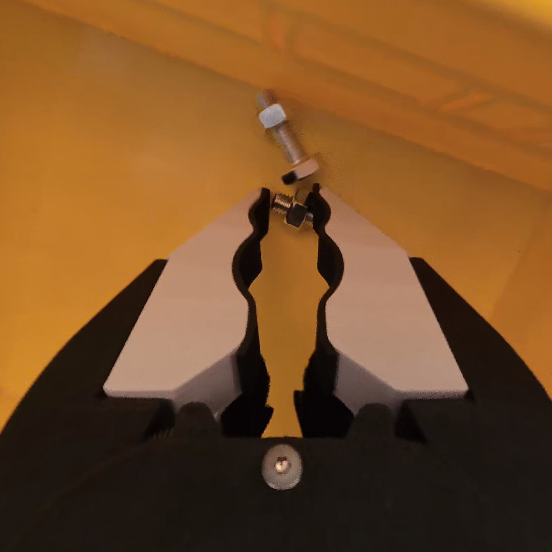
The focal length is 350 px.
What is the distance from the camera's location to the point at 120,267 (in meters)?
0.17

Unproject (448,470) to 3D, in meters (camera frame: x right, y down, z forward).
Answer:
(0.025, 0.026, 0.053)

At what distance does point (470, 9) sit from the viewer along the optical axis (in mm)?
45

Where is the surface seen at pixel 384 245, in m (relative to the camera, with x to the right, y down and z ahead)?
(0.031, -0.010, 0.098)

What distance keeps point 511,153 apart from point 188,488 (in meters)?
0.12

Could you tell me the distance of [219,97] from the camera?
0.453 feet

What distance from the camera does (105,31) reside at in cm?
13.1

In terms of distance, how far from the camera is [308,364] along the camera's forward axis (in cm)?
18.6

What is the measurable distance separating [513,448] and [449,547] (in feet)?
0.07

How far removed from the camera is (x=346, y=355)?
7.2 cm

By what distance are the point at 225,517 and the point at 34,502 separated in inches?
1.12

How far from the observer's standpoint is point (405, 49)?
0.206 feet

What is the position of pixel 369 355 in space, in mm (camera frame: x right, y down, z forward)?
(19, 15, 72)

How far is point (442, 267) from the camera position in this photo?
16.2 cm

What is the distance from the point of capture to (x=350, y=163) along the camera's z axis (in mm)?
146

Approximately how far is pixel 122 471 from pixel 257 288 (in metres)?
0.12

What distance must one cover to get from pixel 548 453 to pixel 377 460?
28mm
